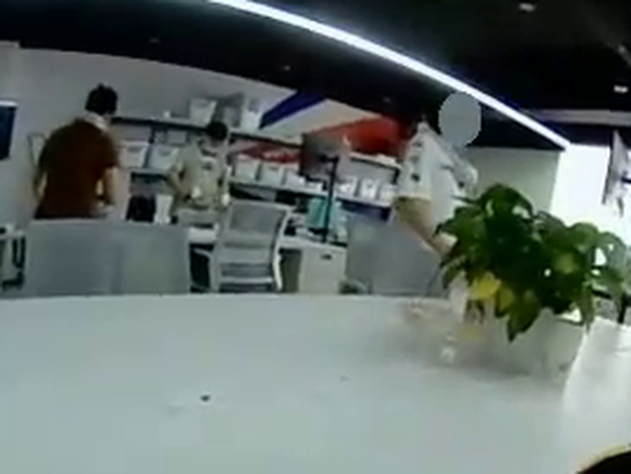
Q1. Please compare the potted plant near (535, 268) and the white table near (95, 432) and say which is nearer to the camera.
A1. white table

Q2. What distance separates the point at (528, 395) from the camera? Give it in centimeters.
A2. 67.9

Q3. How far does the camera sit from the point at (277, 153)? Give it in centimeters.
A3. 612.3

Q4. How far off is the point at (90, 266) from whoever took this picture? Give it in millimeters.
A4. 1226

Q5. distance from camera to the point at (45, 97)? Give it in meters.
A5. 5.144

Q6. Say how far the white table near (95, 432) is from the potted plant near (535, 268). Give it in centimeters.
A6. 70.6

